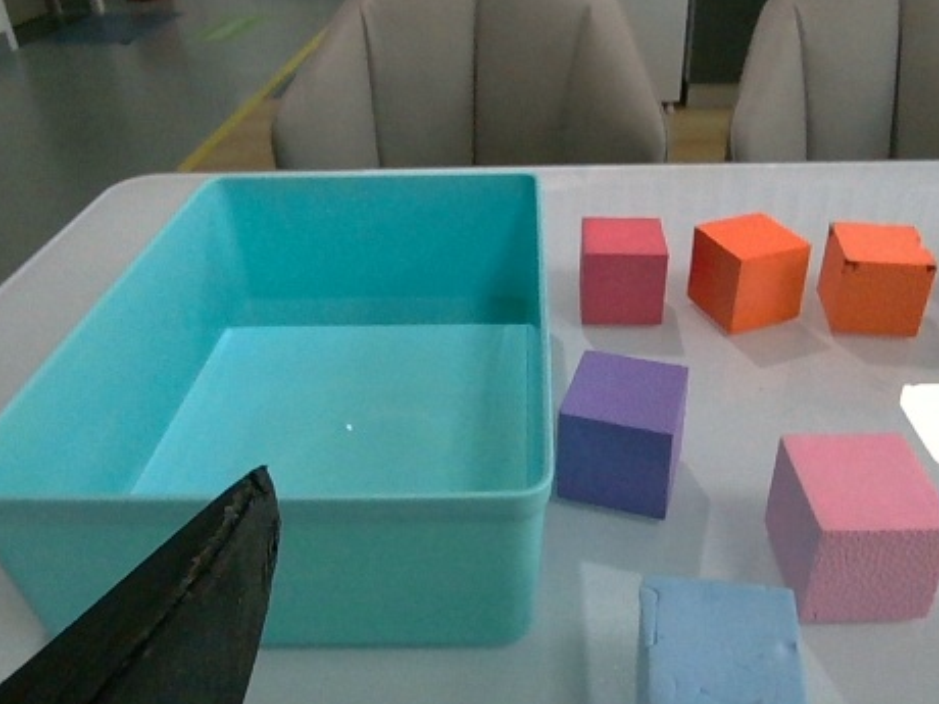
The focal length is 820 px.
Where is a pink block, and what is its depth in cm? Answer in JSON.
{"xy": [852, 521], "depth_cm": 34.4}
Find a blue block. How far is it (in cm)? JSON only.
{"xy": [721, 680], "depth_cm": 28.3}
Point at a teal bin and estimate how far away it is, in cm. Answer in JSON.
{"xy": [331, 329], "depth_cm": 59.4}
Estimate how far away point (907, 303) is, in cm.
55.9
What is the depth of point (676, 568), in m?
0.41
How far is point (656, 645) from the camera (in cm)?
29.5
